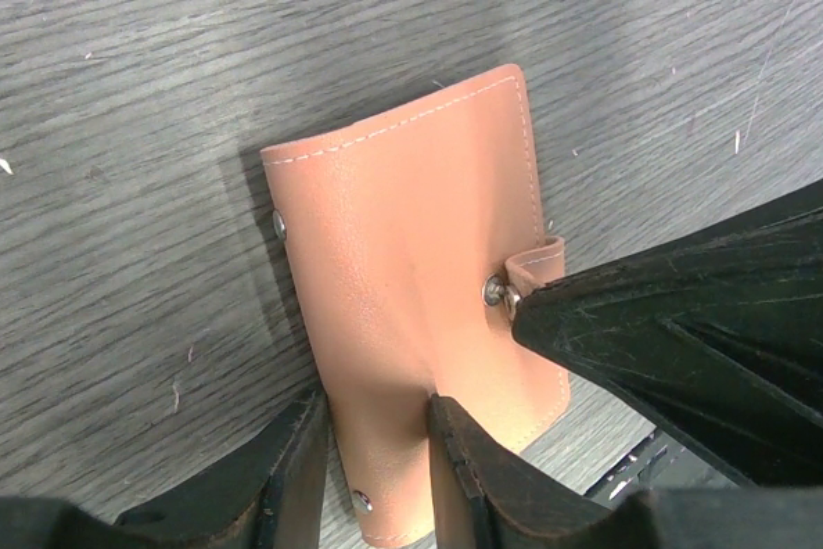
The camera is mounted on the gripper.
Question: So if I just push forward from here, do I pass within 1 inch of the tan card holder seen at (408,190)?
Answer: nope

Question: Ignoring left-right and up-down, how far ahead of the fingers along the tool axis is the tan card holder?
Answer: 1.0 inches

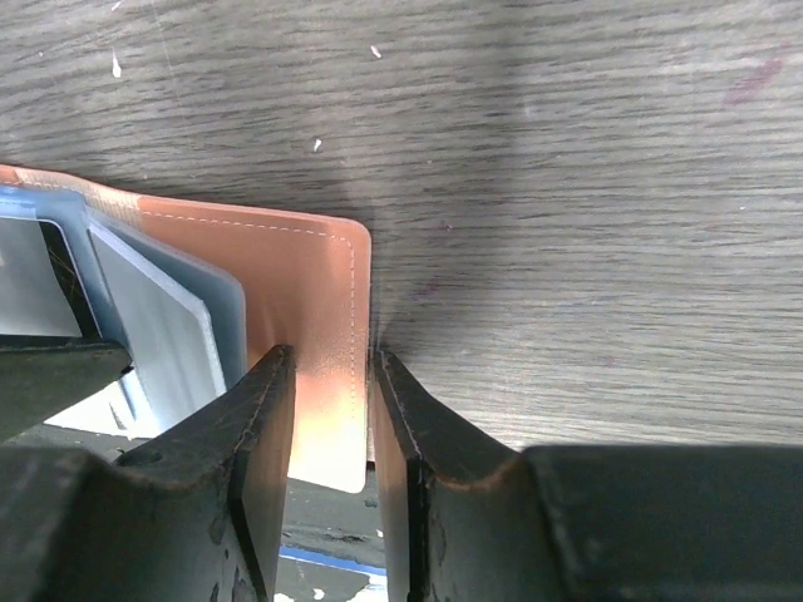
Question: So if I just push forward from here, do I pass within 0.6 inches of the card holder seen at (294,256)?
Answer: nope

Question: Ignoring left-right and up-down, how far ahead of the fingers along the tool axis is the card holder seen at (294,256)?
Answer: 0.6 inches

